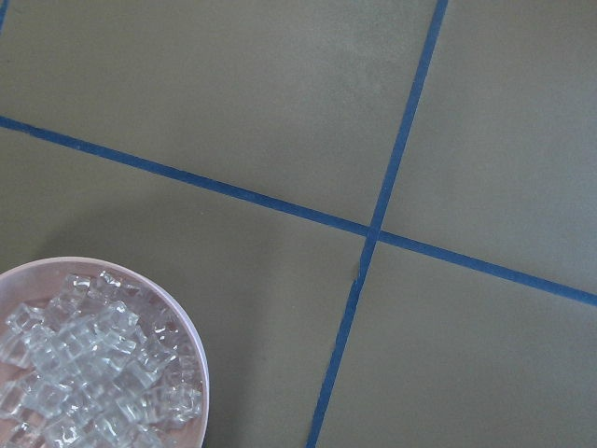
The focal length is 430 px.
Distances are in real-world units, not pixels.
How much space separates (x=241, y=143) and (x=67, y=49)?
192 mm

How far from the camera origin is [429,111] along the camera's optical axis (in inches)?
16.14

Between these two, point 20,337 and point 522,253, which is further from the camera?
point 522,253

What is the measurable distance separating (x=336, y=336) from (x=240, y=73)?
10.42 inches

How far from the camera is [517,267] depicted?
40.2cm

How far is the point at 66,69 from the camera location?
0.414m

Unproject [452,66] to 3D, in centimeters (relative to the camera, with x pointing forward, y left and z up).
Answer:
(41.2, -14.7, 14.9)

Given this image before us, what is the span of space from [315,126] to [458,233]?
6.61 inches

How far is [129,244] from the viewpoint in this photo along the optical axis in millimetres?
404

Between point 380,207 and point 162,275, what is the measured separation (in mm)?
213

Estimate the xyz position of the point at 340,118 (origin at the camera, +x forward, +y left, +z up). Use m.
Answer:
(0.410, -0.038, 0.099)

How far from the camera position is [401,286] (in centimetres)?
40.1

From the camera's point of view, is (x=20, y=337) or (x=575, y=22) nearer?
(x=20, y=337)

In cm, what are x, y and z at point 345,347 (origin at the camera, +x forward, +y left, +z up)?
(39.8, -4.2, -11.5)

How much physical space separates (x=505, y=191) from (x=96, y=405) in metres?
0.395

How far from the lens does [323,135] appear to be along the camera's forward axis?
1.343 feet

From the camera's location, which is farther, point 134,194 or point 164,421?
point 134,194

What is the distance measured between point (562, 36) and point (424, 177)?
192 mm

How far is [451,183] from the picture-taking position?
406 mm

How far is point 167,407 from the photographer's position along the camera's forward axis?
0.339 m

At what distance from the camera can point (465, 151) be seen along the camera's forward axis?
40.8 cm
